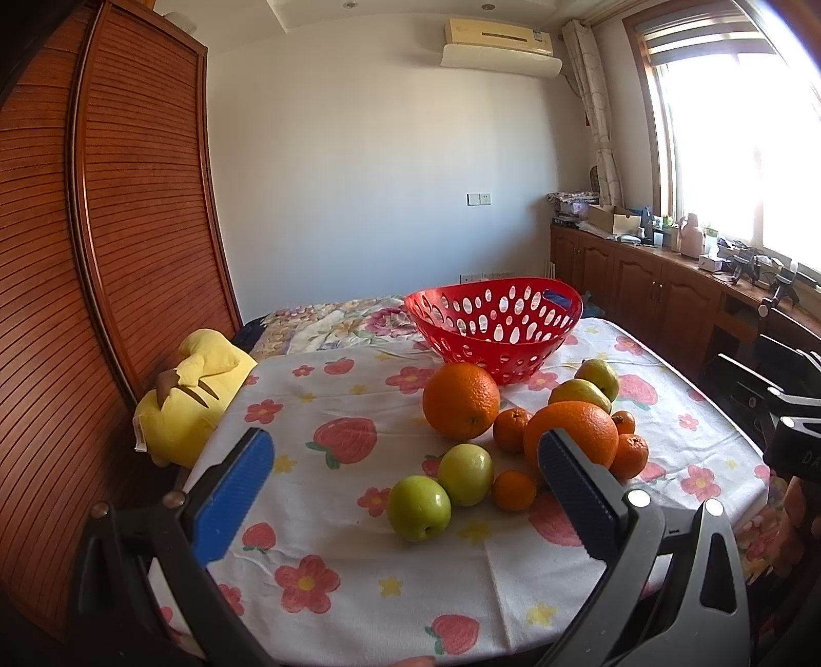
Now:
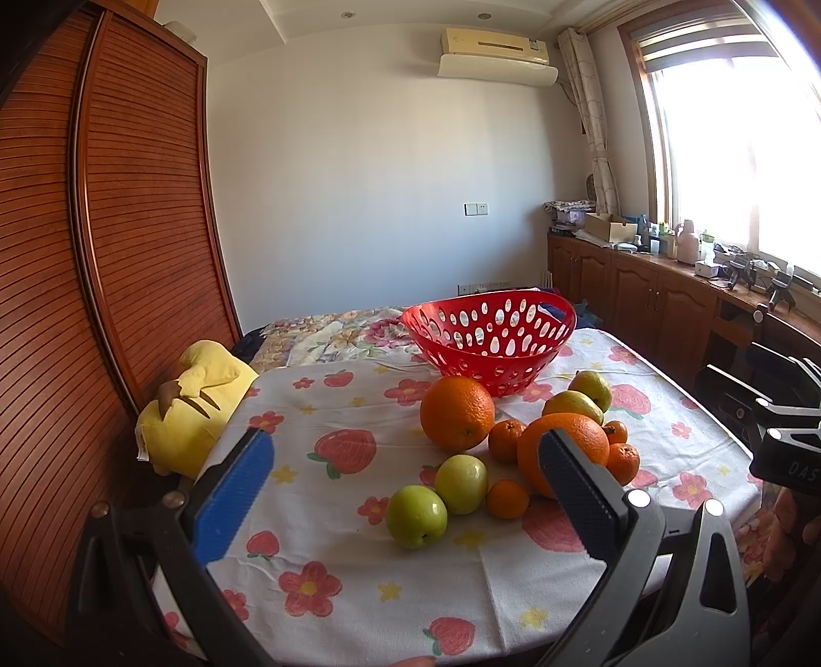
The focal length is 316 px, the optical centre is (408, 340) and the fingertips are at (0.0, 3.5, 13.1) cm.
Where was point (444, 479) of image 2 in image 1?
[448, 470]
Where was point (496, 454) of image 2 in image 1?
[502, 443]
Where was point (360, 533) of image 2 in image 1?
[360, 526]
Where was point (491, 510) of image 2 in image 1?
[497, 502]
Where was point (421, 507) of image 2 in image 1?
[423, 498]
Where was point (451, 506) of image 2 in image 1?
[455, 498]
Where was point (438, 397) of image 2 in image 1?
[441, 384]
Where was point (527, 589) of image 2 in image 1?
[535, 584]
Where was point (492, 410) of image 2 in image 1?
[498, 397]
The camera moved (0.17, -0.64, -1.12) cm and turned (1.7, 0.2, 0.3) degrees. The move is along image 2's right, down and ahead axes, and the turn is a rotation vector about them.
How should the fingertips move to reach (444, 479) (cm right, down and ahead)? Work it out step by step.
Match in image 1: (448, 470)
Lens distortion: small
Corrected for the turn = (448, 470) rotated by (-1.7, -0.2, -0.3) degrees = (448, 481)
Shift in x = 448 - 444 = 4 px, too small to triangulate
Estimated depth ≈ 24.8 cm
Right of the camera ≈ 3.1 cm
Down from the camera ≈ 11.8 cm
Offset = (right, down, depth) - fingertips = (3.1, 11.8, 24.8) - (0.0, 3.5, 13.1) = (3.1, 8.3, 11.7) cm
Between the fingers? no
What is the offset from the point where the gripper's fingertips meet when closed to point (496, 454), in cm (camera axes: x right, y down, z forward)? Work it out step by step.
Match in image 1: (502, 443)
Lens distortion: small
Corrected for the turn = (502, 443) rotated by (-1.7, -0.2, -0.3) degrees = (502, 453)
Shift in x = 502 - 496 = 6 px, too small to triangulate
Estimated depth ≈ 29.9 cm
Right of the camera ≈ 9.1 cm
Down from the camera ≈ 11.6 cm
Offset = (right, down, depth) - fingertips = (9.1, 11.6, 29.9) - (0.0, 3.5, 13.1) = (9.1, 8.1, 16.8) cm
Between the fingers? no
